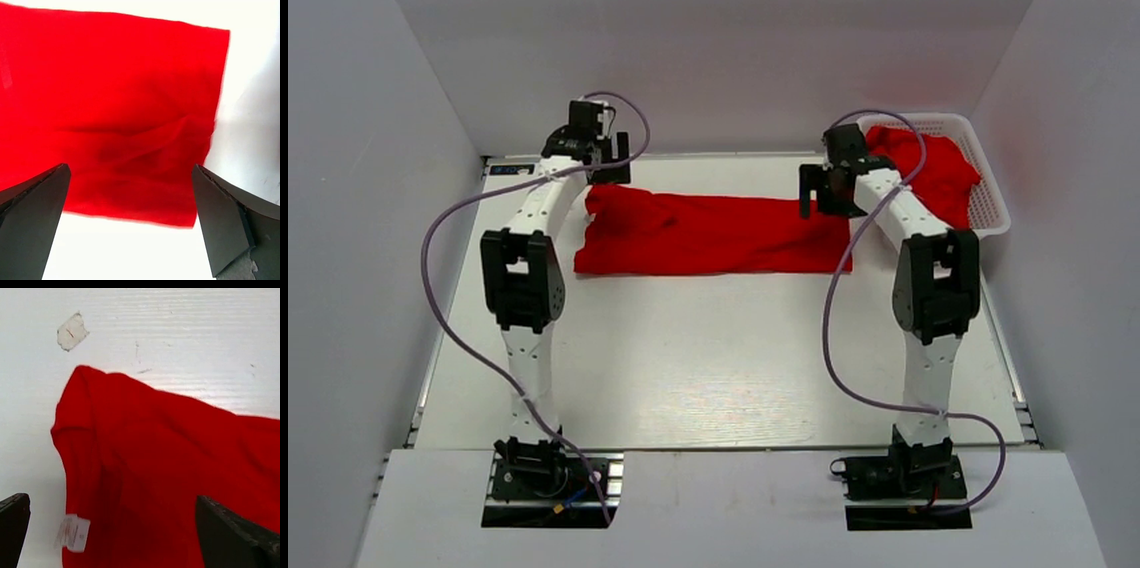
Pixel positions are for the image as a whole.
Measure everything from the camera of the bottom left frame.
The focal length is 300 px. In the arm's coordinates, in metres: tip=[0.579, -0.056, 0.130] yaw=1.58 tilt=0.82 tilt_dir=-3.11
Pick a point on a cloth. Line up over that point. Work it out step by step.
Cloth: at (165, 488)
Going straight down, the gripper lands at: (118, 479)
Error right in the image ≈ 0.040 m
Error up in the image ≈ -0.007 m
Image right, in the arm's axes = (cos(yaw), sin(yaw)) = (cos(1.58), sin(1.58)) = (-0.009, 1.000)
Image up, in the arm's axes = (-sin(yaw), cos(yaw)) = (-1.000, -0.009)
Move = error right × image right + error up × image up = 0.040 × (-0.009, 1.000) + (-0.007) × (-1.000, -0.009) = (0.007, 0.040) m
Goal = tip + move = (0.579, -0.056) + (0.007, 0.040) = (0.586, -0.016) m
Distance to move = √(0.007² + 0.040²) = 0.041 m
Already lined up (within 0.02 m)? 0.041 ≥ 0.02, so no
